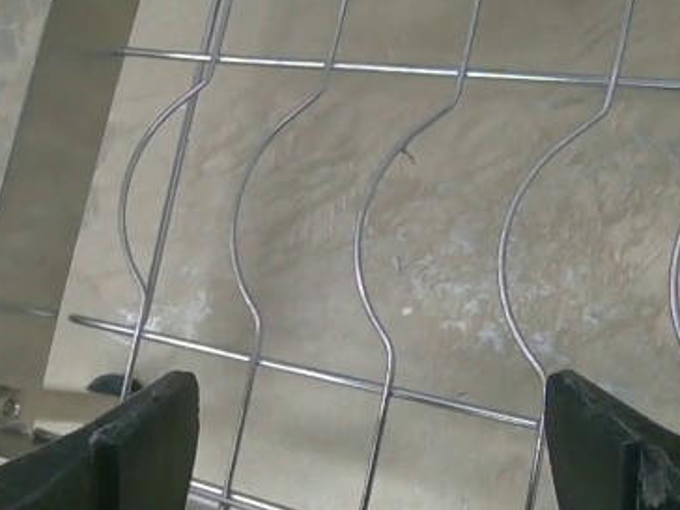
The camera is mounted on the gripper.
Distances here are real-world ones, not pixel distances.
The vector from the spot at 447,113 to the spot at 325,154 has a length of 0.043m.
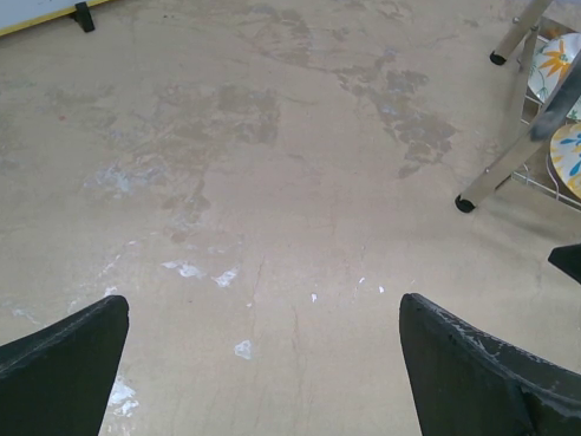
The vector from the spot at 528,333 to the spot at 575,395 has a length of 0.465m.
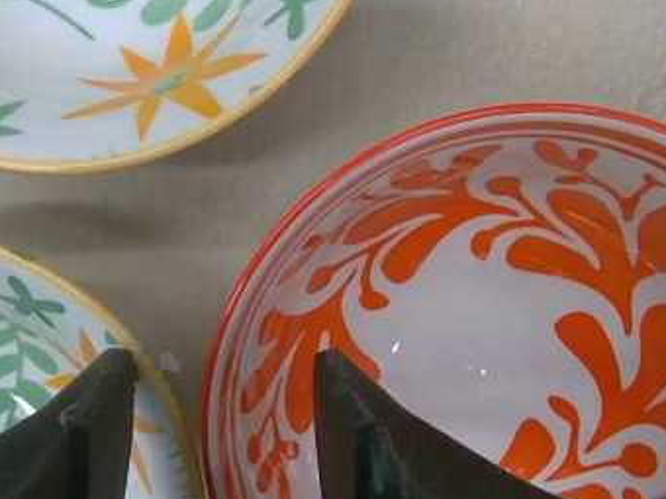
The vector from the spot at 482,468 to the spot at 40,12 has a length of 0.136m.
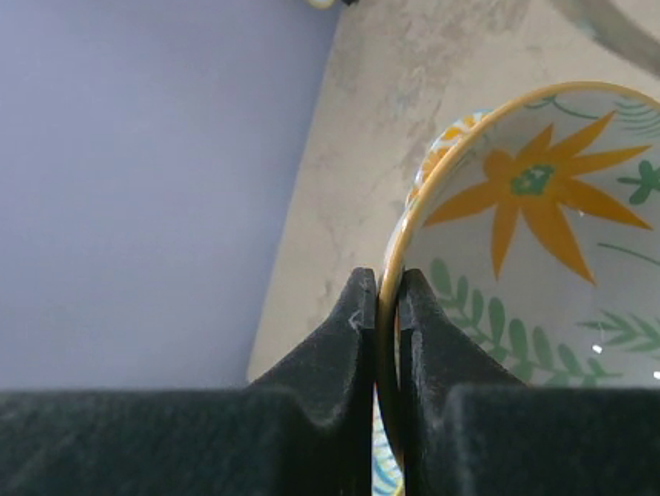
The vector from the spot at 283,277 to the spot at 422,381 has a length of 0.673m.
